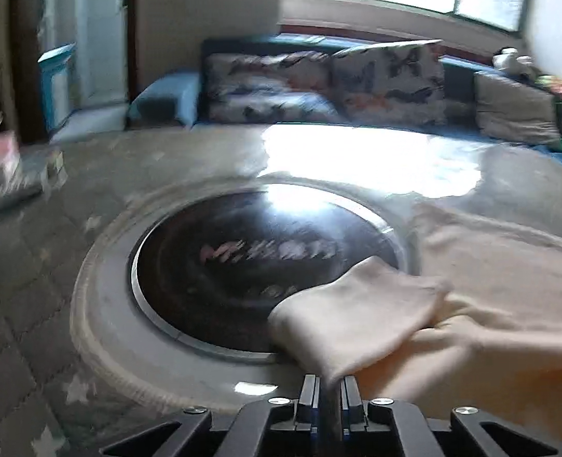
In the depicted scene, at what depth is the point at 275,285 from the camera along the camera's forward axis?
0.294 metres

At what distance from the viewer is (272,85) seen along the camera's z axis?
1794 millimetres

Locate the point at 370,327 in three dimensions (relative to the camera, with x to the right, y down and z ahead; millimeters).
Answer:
(47, 52, 193)

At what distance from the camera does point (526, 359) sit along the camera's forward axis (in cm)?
15.6

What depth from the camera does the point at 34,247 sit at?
32.6cm

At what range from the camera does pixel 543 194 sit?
0.475 metres

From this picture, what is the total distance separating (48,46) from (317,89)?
2868mm

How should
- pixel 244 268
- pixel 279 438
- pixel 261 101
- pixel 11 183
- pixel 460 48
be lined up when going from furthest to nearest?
pixel 460 48 > pixel 261 101 > pixel 11 183 > pixel 244 268 > pixel 279 438

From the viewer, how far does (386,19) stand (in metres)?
2.427

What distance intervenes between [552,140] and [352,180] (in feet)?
6.754

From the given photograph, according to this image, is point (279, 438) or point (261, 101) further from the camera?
point (261, 101)

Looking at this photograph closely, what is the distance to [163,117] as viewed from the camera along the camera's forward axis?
129.5 cm

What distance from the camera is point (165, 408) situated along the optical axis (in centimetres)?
19.2

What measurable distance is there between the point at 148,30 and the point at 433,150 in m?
1.862

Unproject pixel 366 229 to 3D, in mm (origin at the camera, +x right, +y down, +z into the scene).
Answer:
(81, 0, 361)

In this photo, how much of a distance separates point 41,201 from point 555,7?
330.0 cm

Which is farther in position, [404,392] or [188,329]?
[188,329]
